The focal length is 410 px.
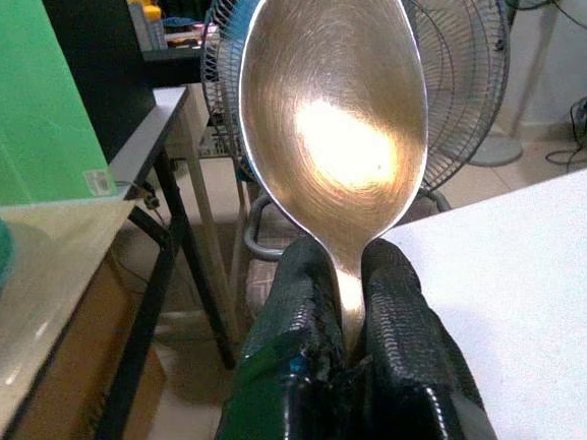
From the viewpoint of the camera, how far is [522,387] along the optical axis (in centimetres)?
20.5

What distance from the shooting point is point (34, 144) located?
38.7 cm

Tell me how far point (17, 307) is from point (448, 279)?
1.019 feet

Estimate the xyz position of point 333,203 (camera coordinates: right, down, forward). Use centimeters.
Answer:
(1.0, -0.4, 9.9)

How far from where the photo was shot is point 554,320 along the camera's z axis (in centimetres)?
23.7

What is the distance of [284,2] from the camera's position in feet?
0.309

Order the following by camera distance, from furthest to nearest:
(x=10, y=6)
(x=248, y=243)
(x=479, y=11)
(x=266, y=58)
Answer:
(x=248, y=243), (x=479, y=11), (x=10, y=6), (x=266, y=58)

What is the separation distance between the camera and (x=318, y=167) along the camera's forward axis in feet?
0.334

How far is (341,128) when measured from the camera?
107 mm

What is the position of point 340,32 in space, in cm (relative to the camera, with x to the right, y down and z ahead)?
(1.2, -4.7, 10.4)

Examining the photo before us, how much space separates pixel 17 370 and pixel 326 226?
264 mm

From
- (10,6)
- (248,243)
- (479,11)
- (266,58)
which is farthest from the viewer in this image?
(248,243)

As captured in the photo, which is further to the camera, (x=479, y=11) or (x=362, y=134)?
(x=479, y=11)

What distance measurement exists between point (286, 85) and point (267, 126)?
0.039ft

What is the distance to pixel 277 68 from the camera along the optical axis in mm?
97

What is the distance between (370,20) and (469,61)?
1.654 ft

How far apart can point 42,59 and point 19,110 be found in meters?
0.055

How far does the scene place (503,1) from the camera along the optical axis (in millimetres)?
499

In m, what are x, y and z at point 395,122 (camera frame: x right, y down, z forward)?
(0.027, -0.026, 0.111)

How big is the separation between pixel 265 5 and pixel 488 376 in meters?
0.208

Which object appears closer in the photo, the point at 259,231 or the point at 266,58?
the point at 266,58

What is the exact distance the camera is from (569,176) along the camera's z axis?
1.207 ft

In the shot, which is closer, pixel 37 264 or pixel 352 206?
pixel 352 206
